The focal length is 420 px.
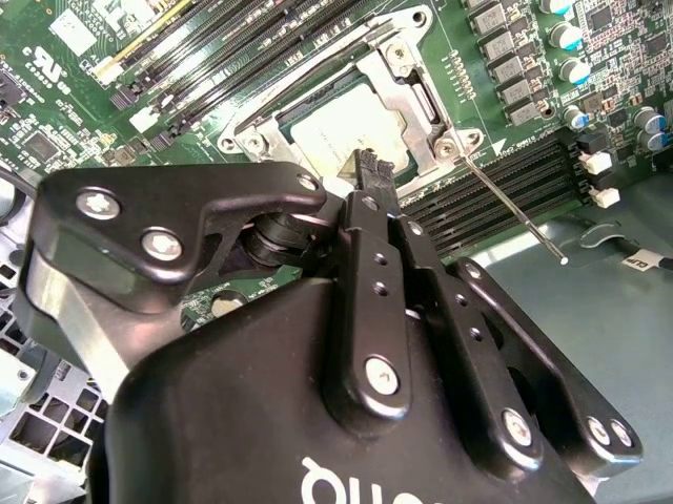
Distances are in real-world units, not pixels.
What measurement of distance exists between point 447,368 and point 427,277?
0.088ft

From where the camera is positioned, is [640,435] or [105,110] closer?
[640,435]

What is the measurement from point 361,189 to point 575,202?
133 mm

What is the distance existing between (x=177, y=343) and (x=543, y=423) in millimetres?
82

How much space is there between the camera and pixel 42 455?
8.24 inches

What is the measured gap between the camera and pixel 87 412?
0.803 feet

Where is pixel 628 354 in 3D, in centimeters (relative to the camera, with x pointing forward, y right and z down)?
(15.6, 11.2, 4.0)

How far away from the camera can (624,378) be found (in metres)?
0.152

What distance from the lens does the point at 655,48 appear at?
0.165 m

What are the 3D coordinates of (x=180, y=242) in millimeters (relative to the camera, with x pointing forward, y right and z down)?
(78, -29, -2)

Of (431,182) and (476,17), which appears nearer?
(476,17)

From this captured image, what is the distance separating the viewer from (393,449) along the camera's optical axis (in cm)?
6.8

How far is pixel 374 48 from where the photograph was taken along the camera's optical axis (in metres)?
0.159

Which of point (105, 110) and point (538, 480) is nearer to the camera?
point (538, 480)

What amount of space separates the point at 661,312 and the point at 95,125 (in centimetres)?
24.9

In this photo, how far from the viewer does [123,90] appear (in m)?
0.173

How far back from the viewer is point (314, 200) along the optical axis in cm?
11.7

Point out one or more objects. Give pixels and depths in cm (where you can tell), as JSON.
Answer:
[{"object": "thin metal lever rod", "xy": [516, 210]}, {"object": "cpu", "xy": [342, 125], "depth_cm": 17.6}]
